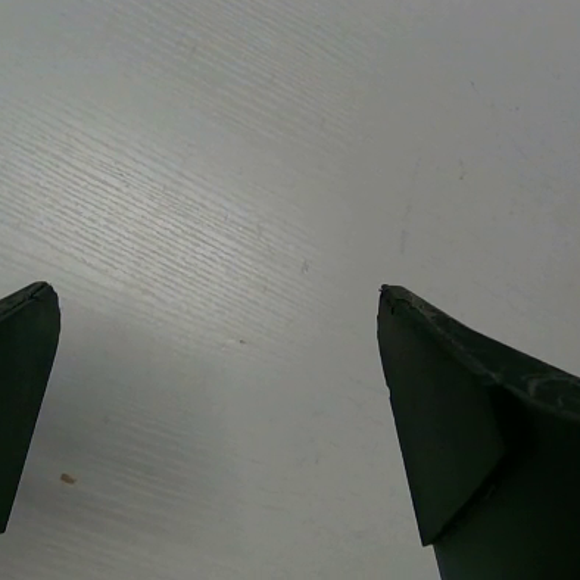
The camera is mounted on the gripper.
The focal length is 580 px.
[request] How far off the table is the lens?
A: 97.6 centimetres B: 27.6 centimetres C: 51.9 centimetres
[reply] B
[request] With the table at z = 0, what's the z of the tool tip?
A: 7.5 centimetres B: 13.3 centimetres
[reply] B
